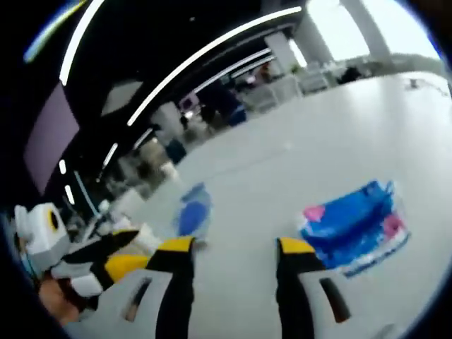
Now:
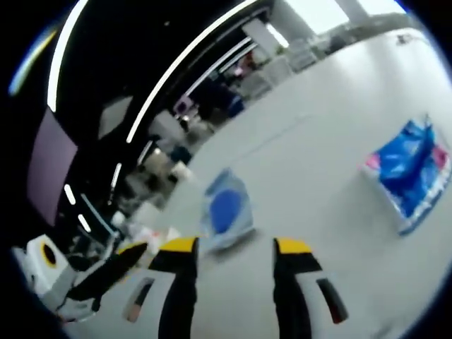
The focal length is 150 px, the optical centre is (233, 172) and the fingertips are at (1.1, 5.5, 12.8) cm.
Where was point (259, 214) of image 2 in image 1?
[215, 229]
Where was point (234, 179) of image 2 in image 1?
[205, 193]
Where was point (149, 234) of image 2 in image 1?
[127, 223]
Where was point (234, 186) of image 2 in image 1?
[202, 200]
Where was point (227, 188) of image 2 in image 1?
[197, 201]
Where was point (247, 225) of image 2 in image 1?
[200, 237]
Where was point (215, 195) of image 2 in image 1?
[187, 203]
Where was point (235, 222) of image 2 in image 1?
[194, 231]
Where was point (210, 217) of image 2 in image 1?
[179, 222]
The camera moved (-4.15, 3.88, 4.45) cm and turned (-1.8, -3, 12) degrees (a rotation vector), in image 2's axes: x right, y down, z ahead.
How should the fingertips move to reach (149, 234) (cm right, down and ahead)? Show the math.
Same point in image 1: (127, 223)
Lens distortion: too large to triangulate
Depth by eye ≈ 25.9 cm
Right of the camera ≈ -17.5 cm
Down from the camera ≈ 12.9 cm
From the fingertips = (right, down, depth) - fingertips = (-17.5, 12.9, 25.9) - (1.1, 5.5, 12.8) = (-18.6, 7.4, 13.1) cm
Between the fingers? no
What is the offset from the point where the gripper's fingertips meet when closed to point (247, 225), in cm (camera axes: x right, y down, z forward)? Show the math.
Same point in image 1: (200, 237)
Lens distortion: too large to triangulate
Depth by eye ≈ 21.6 cm
Right of the camera ≈ 2.1 cm
Down from the camera ≈ 8.1 cm
From the fingertips = (right, down, depth) - fingertips = (2.1, 8.1, 21.6) - (1.1, 5.5, 12.8) = (1.0, 2.6, 8.8) cm
Between the fingers? no
